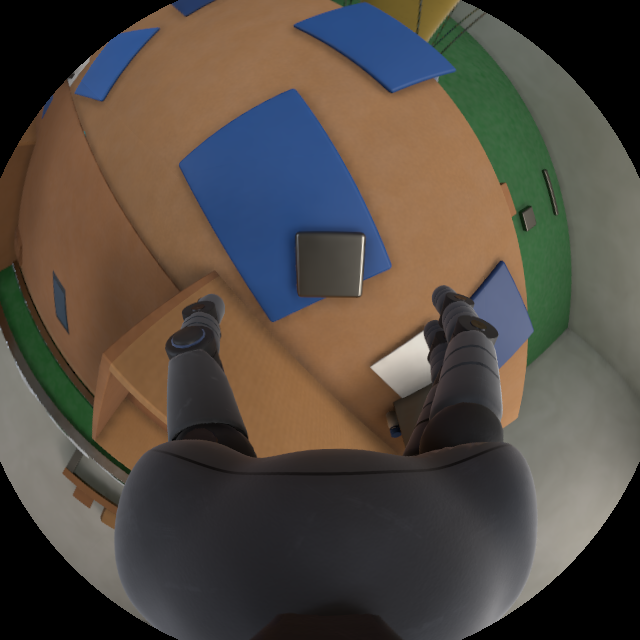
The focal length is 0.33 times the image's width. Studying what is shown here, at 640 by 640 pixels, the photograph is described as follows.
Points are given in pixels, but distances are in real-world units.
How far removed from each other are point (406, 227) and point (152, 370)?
336 mm

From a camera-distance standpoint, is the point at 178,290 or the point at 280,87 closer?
the point at 280,87

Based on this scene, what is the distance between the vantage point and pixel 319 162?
0.690 ft

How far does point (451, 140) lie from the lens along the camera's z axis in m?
0.184

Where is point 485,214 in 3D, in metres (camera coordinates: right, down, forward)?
(0.263, -0.168, 0.232)

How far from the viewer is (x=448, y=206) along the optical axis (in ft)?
0.774

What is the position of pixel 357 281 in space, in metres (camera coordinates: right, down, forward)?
(0.049, -0.050, 0.270)

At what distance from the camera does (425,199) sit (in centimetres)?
23.5

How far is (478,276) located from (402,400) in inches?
11.40

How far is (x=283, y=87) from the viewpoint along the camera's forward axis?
6.27 inches

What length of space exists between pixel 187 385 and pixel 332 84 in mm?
364

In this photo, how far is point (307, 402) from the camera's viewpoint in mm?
318

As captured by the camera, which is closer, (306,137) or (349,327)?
(306,137)

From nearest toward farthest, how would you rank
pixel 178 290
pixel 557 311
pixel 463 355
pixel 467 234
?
pixel 463 355 < pixel 467 234 < pixel 178 290 < pixel 557 311

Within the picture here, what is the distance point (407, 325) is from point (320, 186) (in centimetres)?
24.9

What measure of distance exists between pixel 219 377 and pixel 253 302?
256 millimetres

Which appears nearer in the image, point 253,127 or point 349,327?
point 253,127

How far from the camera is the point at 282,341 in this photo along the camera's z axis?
34.9 cm

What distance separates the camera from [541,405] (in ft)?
3.332

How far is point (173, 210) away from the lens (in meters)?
0.244

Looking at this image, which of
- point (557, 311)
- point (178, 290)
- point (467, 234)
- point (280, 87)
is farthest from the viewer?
point (557, 311)

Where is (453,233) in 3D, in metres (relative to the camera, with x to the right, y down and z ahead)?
(0.200, -0.130, 0.254)

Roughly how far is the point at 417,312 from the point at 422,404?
0.193m
